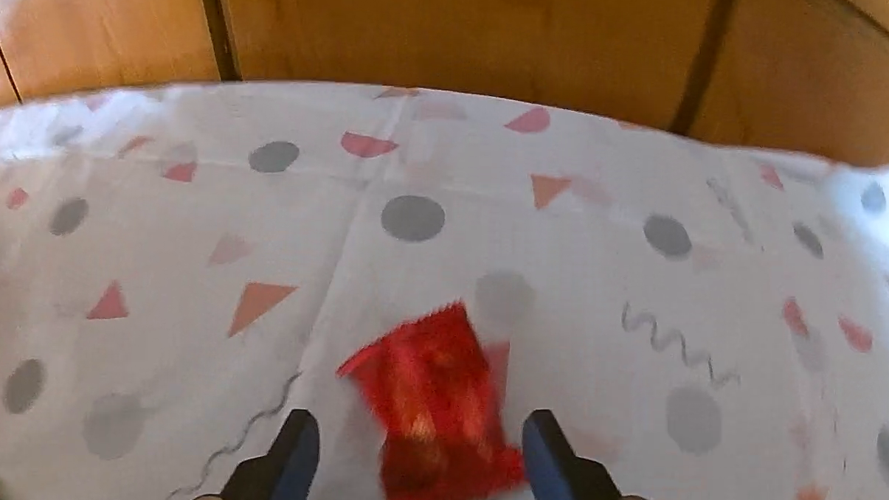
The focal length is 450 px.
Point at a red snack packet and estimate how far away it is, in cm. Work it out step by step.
Pixel: (437, 416)
Endpoints: (383, 433), (498, 392)
Apparent span = sqrt((498 - 383)**2 + (433 - 392)**2) = 122 px
Actual span ~ 4.2 cm
Depth = focal length * actual span / apparent span = 450 * 4.2 / 122 = 15.5 cm
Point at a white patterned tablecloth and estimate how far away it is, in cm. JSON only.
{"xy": [577, 254], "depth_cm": 21.4}
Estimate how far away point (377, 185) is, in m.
0.24
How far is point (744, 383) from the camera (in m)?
0.17
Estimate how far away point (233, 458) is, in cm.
15.2
